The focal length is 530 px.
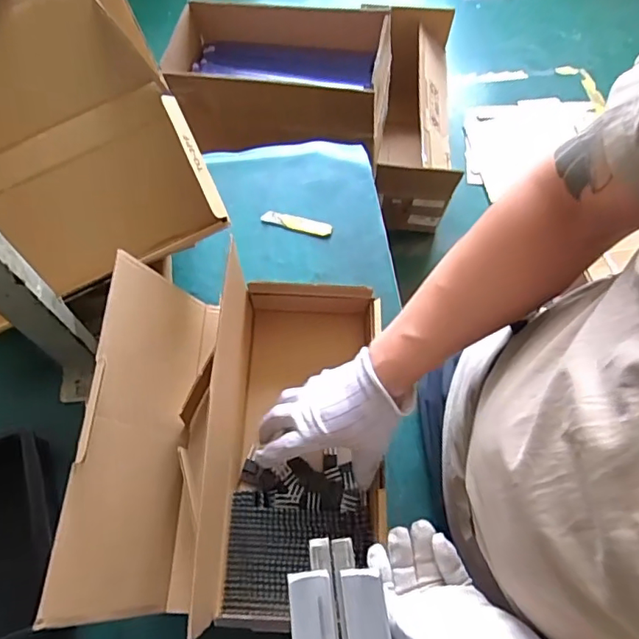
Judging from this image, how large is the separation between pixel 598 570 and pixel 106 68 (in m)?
0.657

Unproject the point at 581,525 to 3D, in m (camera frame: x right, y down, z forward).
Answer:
(0.149, 0.116, 0.323)

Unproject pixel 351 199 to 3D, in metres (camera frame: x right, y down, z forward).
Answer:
(0.050, -0.188, 0.824)

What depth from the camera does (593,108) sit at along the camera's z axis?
1.941 meters

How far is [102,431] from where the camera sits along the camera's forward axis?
0.483 meters

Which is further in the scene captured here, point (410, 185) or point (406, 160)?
point (406, 160)

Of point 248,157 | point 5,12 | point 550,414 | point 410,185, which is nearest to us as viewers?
point 550,414

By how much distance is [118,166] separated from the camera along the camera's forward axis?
685 mm

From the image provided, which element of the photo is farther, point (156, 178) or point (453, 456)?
point (156, 178)

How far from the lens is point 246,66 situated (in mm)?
1200

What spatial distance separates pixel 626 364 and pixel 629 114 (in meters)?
0.164

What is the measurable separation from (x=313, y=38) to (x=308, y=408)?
3.232 ft

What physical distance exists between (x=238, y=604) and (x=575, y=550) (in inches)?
12.74

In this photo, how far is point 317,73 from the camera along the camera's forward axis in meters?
1.249

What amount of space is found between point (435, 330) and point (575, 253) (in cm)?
12.9

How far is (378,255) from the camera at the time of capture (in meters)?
0.778

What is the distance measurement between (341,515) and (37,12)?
25.89 inches

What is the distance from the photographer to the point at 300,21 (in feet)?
3.763

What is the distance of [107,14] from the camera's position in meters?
0.559

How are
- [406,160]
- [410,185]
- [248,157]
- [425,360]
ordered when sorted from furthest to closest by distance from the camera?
[406,160] > [410,185] > [248,157] > [425,360]

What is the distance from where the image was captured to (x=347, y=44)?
3.993 feet

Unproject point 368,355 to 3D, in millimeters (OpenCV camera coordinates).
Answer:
(47, 34, 527)
